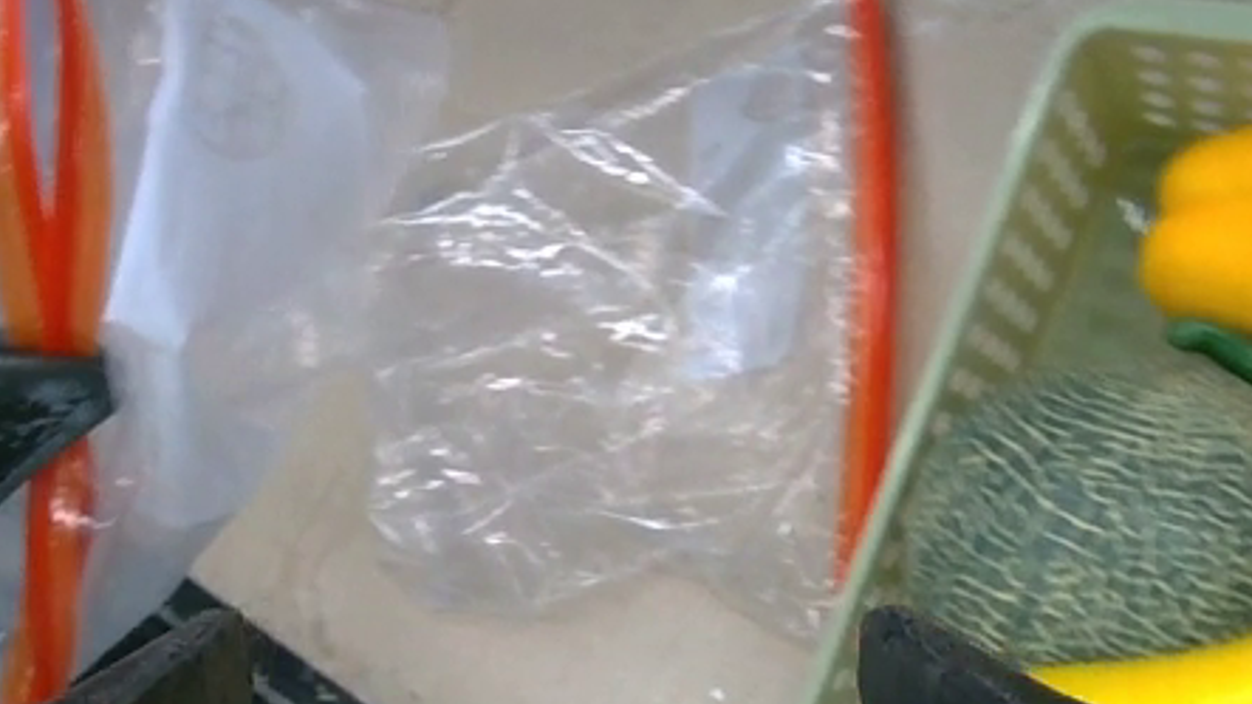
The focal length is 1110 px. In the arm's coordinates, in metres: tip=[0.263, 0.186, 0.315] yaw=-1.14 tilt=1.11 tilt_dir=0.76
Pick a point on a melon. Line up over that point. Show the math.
Melon: at (1146, 507)
Where the gripper would land: (1014, 628)
Error right in the picture ~ 0.056 m
Error up in the picture ~ 0.029 m
Picture right, in the arm's axes = (cos(yaw), sin(yaw)) = (cos(-1.14), sin(-1.14)) = (0.418, -0.909)
Picture up, in the arm's axes = (-sin(yaw), cos(yaw)) = (0.909, 0.418)
Move = error right * picture right + error up * picture up = 0.056 * (0.418, -0.909) + 0.029 * (0.909, 0.418) = (0.050, -0.039) m
Goal = tip + move = (0.263, 0.186) + (0.050, -0.039) = (0.313, 0.147) m
Distance to move = sqrt(0.050**2 + (-0.039)**2) = 0.063 m
Lined up before the move (within 0.02 m)? 0.063 >= 0.02, so no
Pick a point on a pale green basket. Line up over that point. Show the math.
Pale green basket: at (1151, 74)
Where the gripper would land: (1014, 628)
Error right in the picture ~ 0.061 m
Error up in the picture ~ 0.168 m
Picture right, in the arm's axes = (cos(yaw), sin(yaw)) = (cos(-1.14), sin(-1.14)) = (0.418, -0.909)
Picture up, in the arm's axes = (-sin(yaw), cos(yaw)) = (0.909, 0.418)
Move = error right * picture right + error up * picture up = 0.061 * (0.418, -0.909) + 0.168 * (0.909, 0.418) = (0.178, 0.015) m
Goal = tip + move = (0.263, 0.186) + (0.178, 0.015) = (0.441, 0.201) m
Distance to move = sqrt(0.178**2 + 0.015**2) = 0.179 m
Lined up before the move (within 0.02 m)? 0.179 >= 0.02, so no
